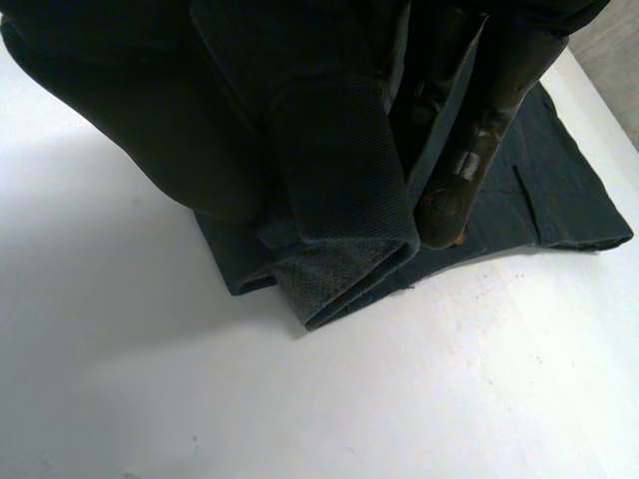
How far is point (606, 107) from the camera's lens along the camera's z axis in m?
0.604

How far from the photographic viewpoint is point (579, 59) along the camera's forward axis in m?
0.625
